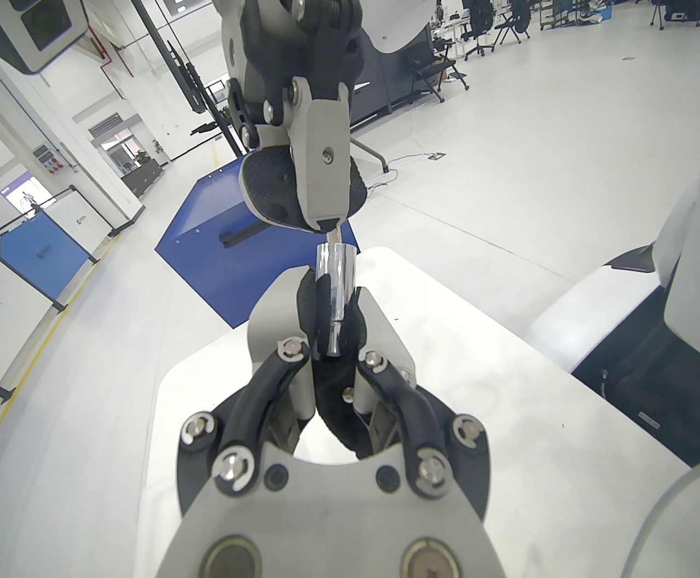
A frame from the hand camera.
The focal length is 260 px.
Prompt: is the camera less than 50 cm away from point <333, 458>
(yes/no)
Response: Yes

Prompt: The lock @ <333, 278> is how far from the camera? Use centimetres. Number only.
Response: 11.5

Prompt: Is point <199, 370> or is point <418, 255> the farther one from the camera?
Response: point <418, 255>

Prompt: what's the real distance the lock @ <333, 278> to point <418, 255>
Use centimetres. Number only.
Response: 151.6

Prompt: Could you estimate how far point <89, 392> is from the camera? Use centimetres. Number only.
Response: 171.8

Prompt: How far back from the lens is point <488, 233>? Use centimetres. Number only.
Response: 144.8

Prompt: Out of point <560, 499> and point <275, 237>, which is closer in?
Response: point <560, 499>

